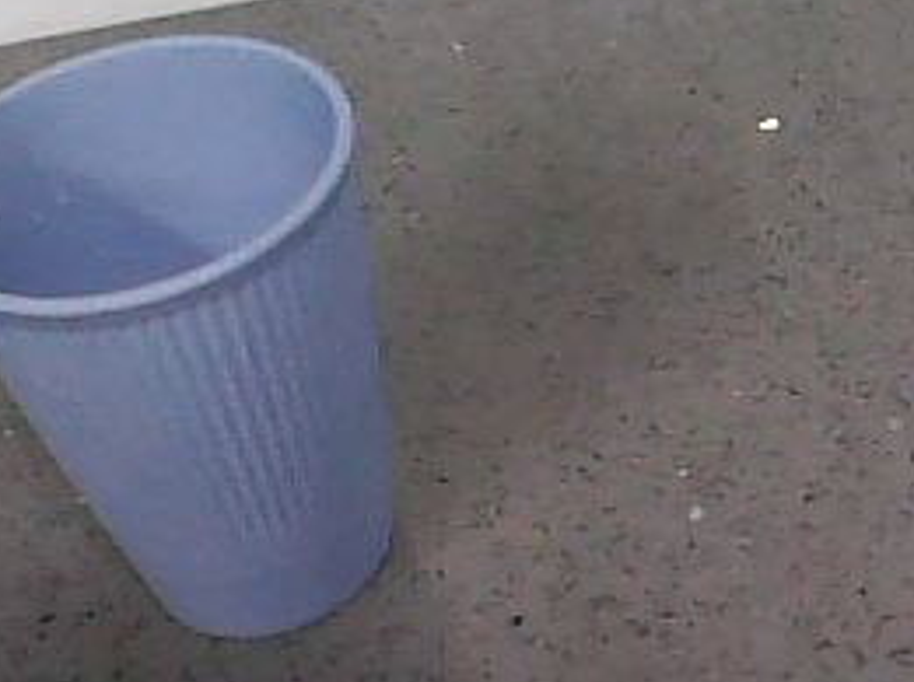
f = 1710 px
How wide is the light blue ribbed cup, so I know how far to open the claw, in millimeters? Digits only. 71
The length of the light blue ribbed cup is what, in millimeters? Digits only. 116
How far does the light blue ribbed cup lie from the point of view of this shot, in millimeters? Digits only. 351
